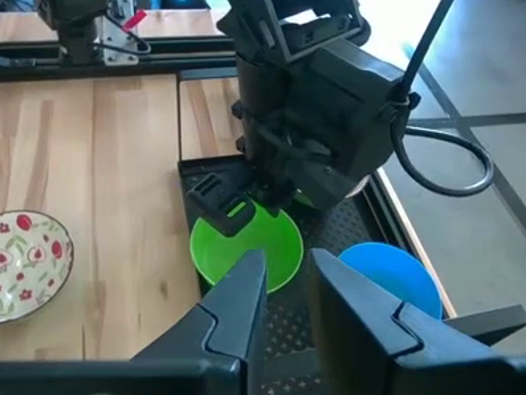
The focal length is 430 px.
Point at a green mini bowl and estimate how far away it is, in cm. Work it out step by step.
Pixel: (270, 233)
Opposite edges: (191, 240), (302, 253)
Size in the image = √((302 - 191)² + (253 - 240)²) = 112 px
Actual size ≈ 11.8 cm
Distance = focal length · actual size / size in the image = 430 · 11.8 / 112 = 45.3 cm
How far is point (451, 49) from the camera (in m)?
2.460
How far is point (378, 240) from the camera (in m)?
0.530
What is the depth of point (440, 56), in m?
2.397
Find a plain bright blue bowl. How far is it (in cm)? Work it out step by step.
Pixel: (384, 263)
Opposite edges: (357, 245), (440, 300)
Size in the image = √((440 - 357)² + (300 - 245)²) = 100 px
Actual size ≈ 9.6 cm
Distance = focal length · actual size / size in the image = 430 · 9.6 / 100 = 41.3 cm
